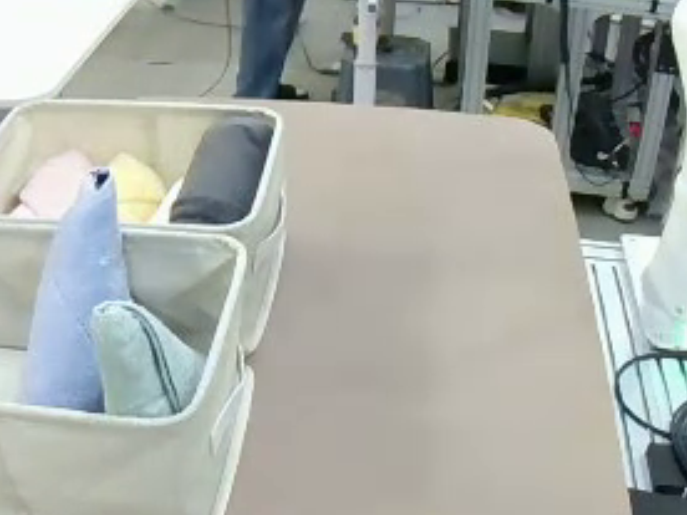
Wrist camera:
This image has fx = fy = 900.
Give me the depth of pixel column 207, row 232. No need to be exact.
Estimated at 71 cm.
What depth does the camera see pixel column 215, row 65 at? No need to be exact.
Roughly 366 cm.
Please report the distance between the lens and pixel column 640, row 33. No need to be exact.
Depth: 276 cm.
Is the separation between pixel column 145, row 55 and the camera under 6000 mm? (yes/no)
Yes
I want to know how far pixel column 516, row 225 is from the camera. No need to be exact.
It's 100 cm away.
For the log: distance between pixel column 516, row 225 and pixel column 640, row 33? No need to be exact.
It comes to 205 cm.
